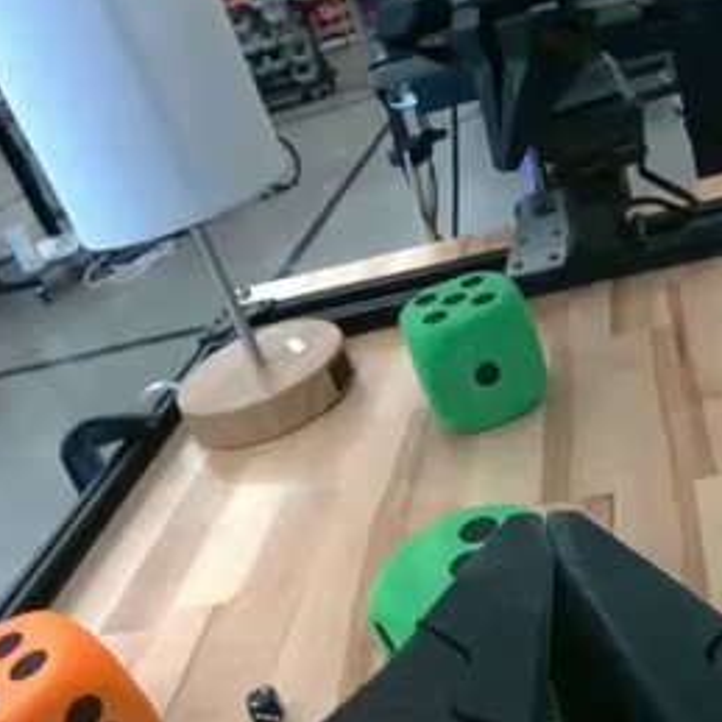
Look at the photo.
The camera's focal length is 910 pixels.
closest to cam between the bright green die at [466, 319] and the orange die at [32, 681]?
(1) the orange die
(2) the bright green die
(1) the orange die
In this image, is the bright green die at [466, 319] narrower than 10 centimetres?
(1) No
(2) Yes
(2) Yes
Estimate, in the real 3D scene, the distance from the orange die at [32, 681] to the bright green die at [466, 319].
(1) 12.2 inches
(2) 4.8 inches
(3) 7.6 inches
(1) 12.2 inches
